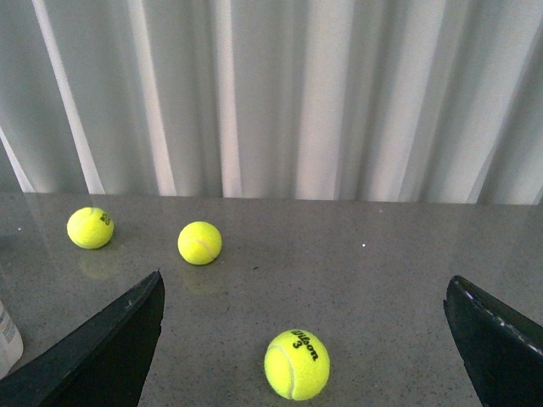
Prompt: Looking at this photo, what's the depth of pixel (358, 64)? Use inches. Just the number.
Response: 24.0

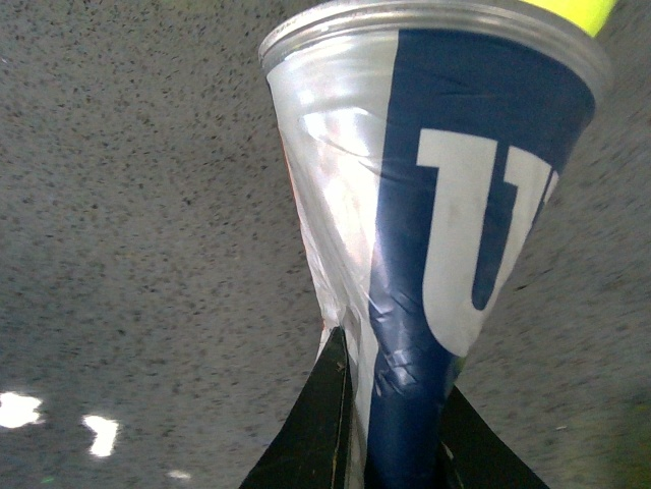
Prompt: Looking at this photo, what's the depth of pixel (380, 332)? Use inches. Just the number.
Response: 2.6

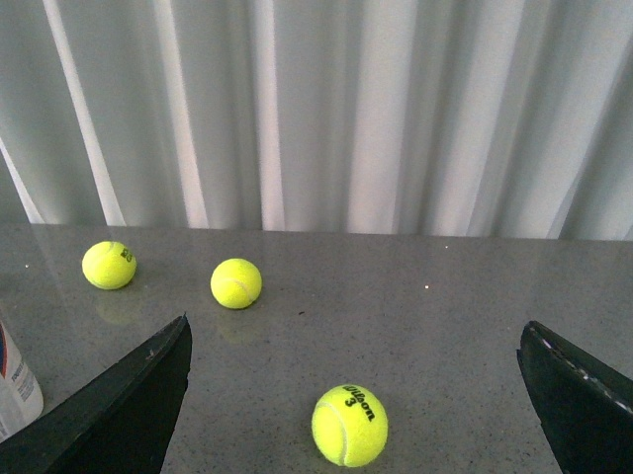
Prompt: Looking at this photo, what's the depth of pixel (265, 415)? Use inches. Just the number.
Response: 15.5

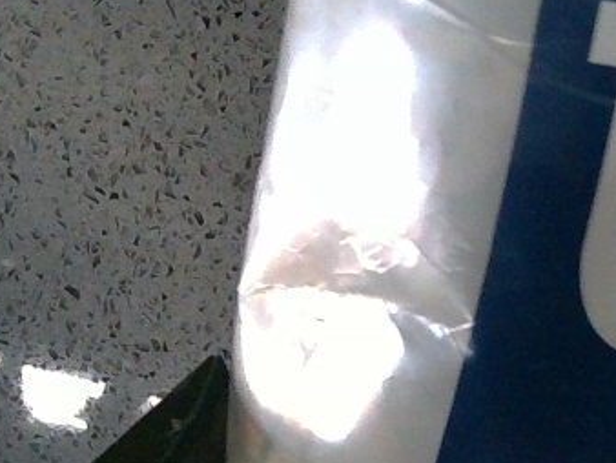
Prompt: Looking at this photo, what's the depth of pixel (219, 372)? Use inches. Just the number.
Response: 3.8

